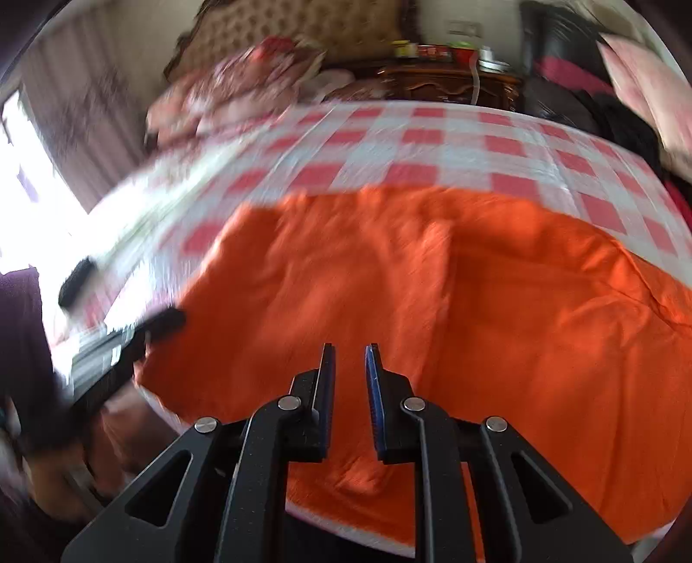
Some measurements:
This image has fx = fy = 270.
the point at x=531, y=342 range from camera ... 13.3 centimetres
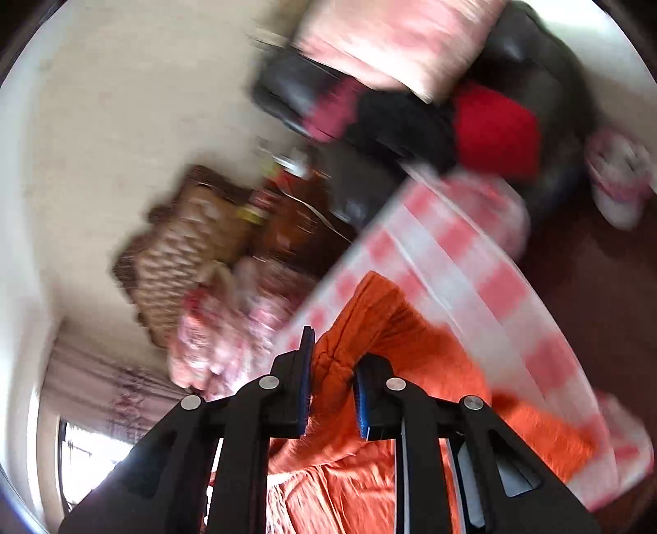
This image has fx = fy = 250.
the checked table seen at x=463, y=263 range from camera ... 31.4 centimetres
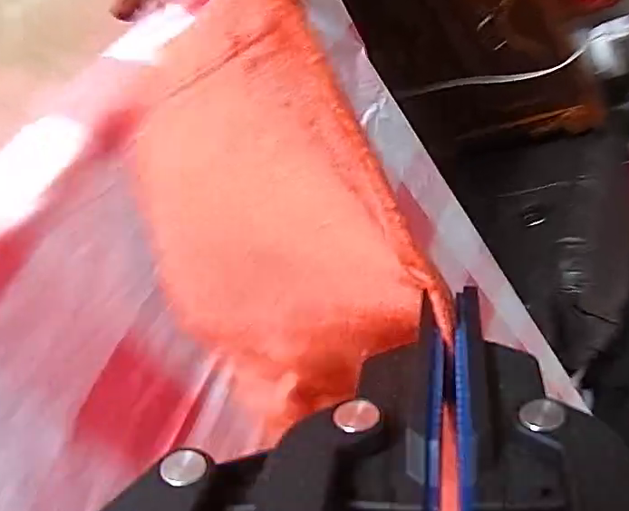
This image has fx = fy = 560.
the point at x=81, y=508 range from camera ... 22.6 centimetres
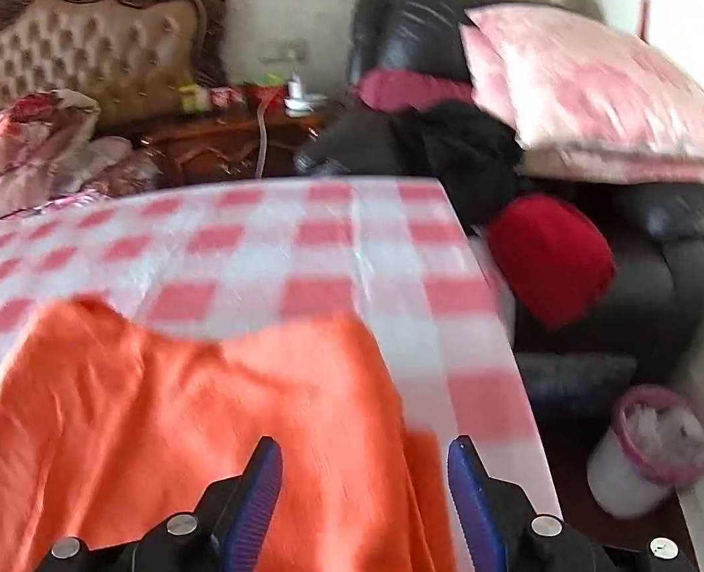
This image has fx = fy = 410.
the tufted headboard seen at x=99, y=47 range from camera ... 120.9 centimetres
